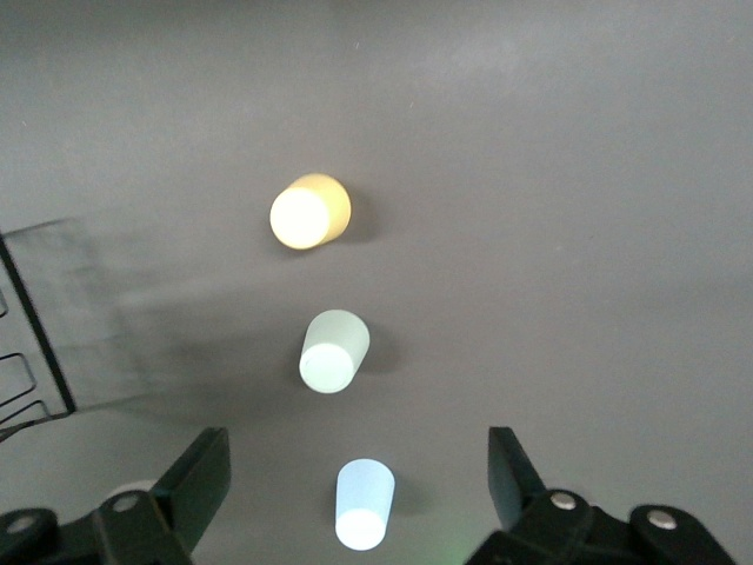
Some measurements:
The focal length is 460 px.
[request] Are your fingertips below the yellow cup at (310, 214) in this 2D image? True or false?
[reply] true
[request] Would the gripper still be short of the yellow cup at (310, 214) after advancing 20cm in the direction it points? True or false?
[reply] true
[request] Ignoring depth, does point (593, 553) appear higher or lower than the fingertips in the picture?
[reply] lower
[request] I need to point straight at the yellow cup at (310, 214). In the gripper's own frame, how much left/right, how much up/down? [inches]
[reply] left by 2.0; up by 3.7
